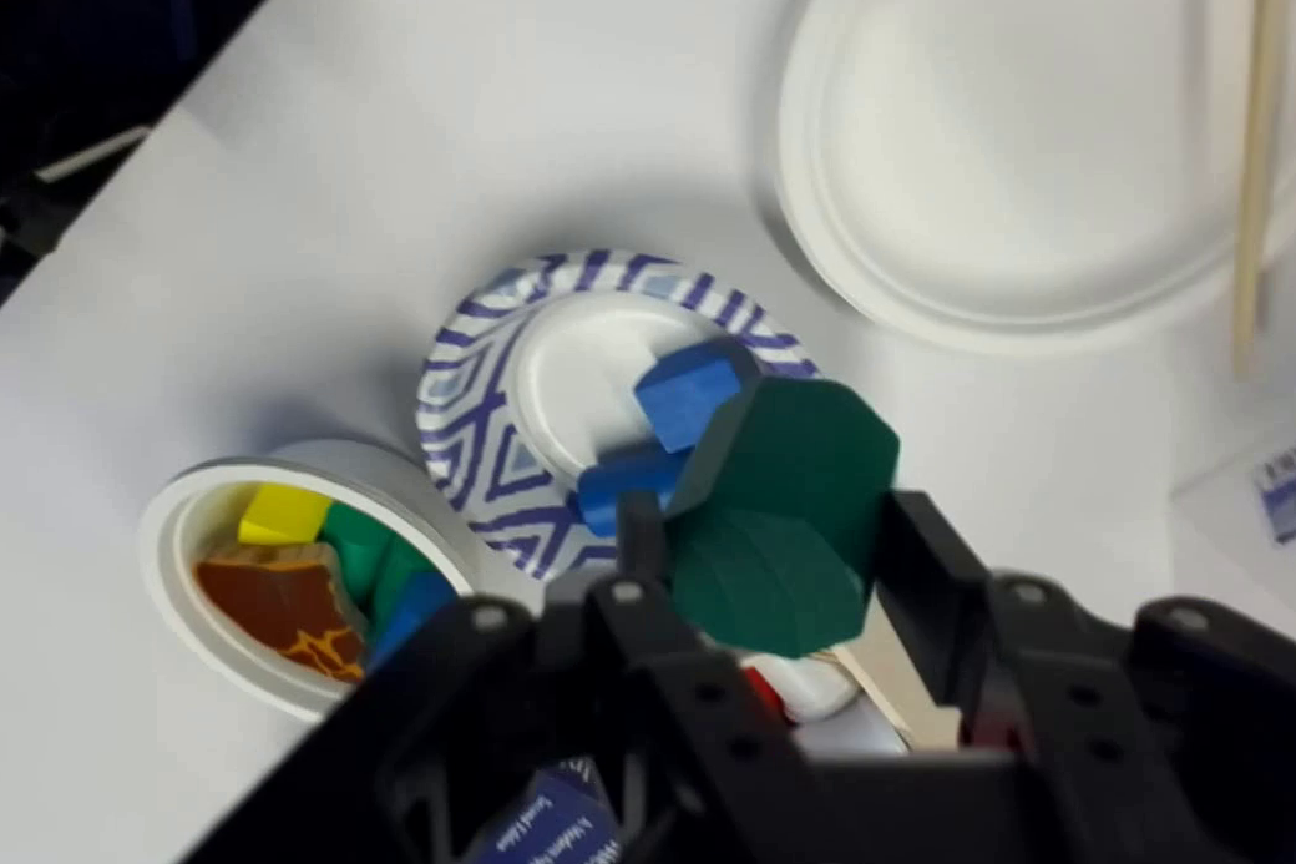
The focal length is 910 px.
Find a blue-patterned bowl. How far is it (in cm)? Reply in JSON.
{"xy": [510, 496], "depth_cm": 36.9}
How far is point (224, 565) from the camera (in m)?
0.388
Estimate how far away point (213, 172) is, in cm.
33.5
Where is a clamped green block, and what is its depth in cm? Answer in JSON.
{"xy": [775, 509], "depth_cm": 15.5}
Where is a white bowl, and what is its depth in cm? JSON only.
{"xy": [343, 469], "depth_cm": 35.7}
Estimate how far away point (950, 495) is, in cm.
34.6
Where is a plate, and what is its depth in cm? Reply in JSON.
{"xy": [560, 332], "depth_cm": 34.1}
